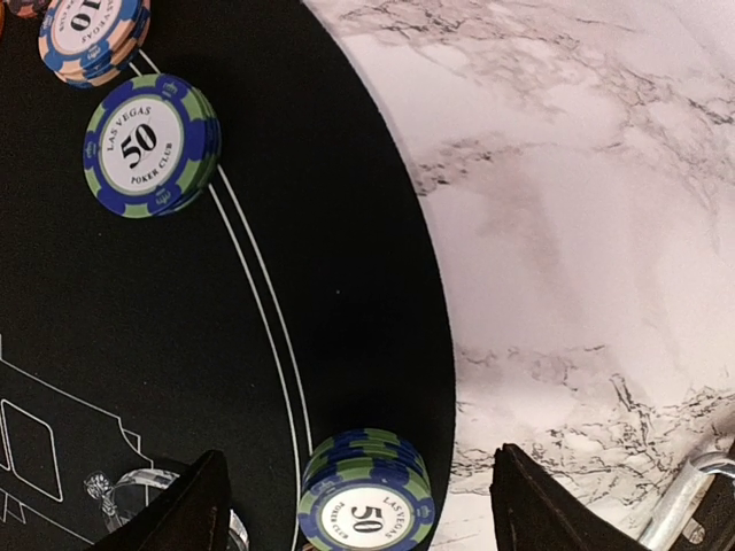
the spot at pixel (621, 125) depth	10.5 centimeters
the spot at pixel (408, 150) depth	10.7 centimeters
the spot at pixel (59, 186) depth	10.5 centimeters
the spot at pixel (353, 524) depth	9.8 centimeters
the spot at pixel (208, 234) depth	10.8 centimeters
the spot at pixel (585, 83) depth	10.3 centimeters
